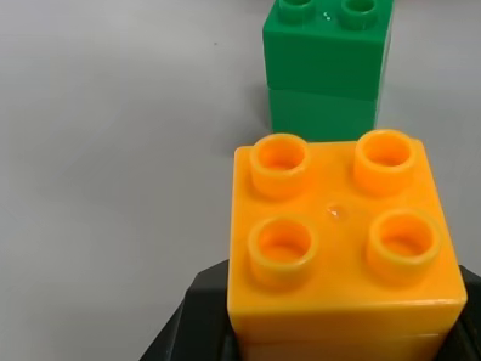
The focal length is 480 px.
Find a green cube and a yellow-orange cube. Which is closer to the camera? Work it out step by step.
Green cube: pixel (329, 45), depth ≈ 11.9 cm
Yellow-orange cube: pixel (339, 258), depth ≈ 7.0 cm
Comparison: 7.0 < 11.9
Closer to the camera: yellow-orange cube
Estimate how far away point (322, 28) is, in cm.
11.9
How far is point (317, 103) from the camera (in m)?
0.134
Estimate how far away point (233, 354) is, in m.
0.067
